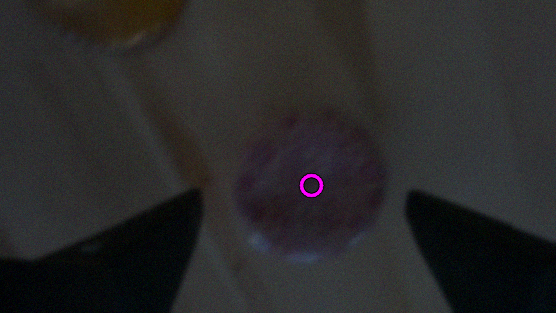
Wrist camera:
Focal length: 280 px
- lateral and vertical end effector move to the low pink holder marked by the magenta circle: right: 0.1 in, then up: 0.4 in
